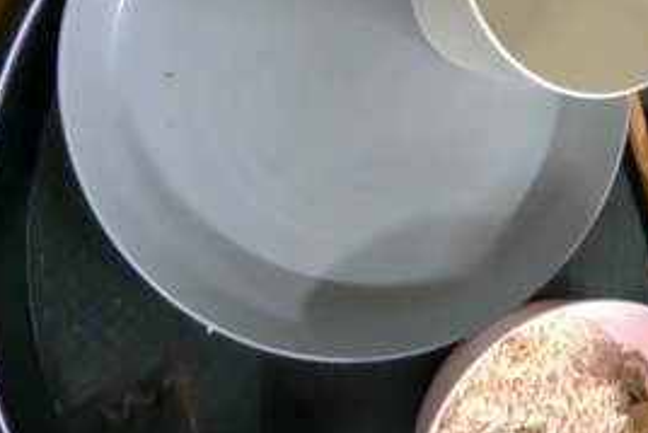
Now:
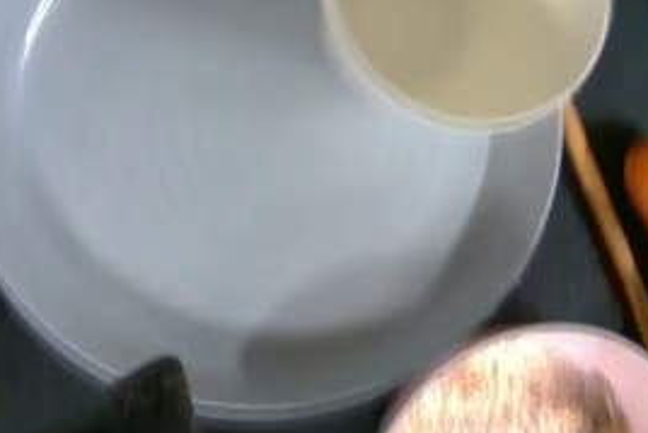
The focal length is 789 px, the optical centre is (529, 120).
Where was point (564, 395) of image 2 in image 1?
[605, 369]
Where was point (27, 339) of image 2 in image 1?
[104, 267]
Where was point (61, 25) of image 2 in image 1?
out of view
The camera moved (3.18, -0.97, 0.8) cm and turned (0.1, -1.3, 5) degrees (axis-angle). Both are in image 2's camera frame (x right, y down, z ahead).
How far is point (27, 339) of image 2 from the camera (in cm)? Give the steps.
Same point in image 1: (104, 267)
Lens distortion: small
With the camera's turn undone = (104, 267) rotated by (-0.1, 1.3, -5) degrees = (141, 302)
Shift in x = 141 - 27 = 114 px
Pixels from centre = 141 - 529 = -388 px
Depth = (focal length · move right - pixels from centre · move ahead) / shift = (789 · 3.18 - (-388) · 0.8) / 114 = (2509.02 - (-310.4)) / 114 = 2819.42 / 114 = 24.7 cm
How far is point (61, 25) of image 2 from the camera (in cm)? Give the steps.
Same point in image 1: out of view, so can't triangulate
Depth ≈ 24.1 cm
